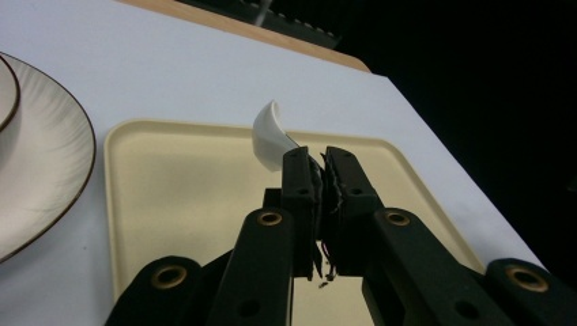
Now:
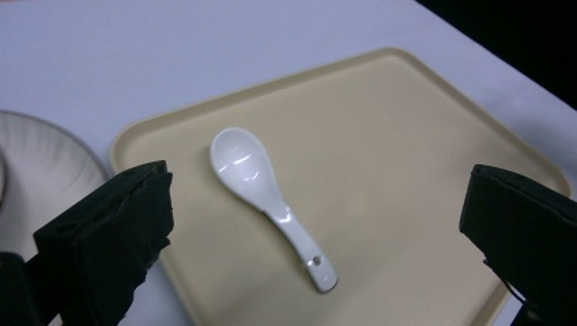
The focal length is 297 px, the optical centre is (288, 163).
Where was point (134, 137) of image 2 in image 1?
[134, 131]
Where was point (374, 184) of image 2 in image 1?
hidden
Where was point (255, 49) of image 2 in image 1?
[268, 100]
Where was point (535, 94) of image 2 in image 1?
[500, 224]
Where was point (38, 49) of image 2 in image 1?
[86, 34]
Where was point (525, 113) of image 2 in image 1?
[488, 237]
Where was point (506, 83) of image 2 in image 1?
[477, 206]
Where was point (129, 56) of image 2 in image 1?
[160, 67]
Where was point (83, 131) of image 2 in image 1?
[92, 109]
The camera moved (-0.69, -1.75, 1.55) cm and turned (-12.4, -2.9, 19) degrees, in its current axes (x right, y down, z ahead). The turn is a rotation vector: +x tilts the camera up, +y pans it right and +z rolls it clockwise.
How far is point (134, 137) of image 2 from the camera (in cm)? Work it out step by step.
In image 1: (134, 131)
Lens distortion: small
Without the rotation = (134, 131) rotated by (12.4, 2.9, -19) degrees = (136, 117)
Shift in y = 117 - 137 = -20 px
Pixels from centre = 117 - 163 = -46 px
Depth = (focal length × move down - pixels from centre × move ahead) / shift = (297 × (-1.75) - (-46) × 1.55) / (-20) = (-519.75 - (-71.3)) / (-20) = -448.45 / (-20) = 22.4 cm
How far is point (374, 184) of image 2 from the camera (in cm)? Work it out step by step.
In image 1: hidden, so can't triangulate
Depth ≈ 26.3 cm
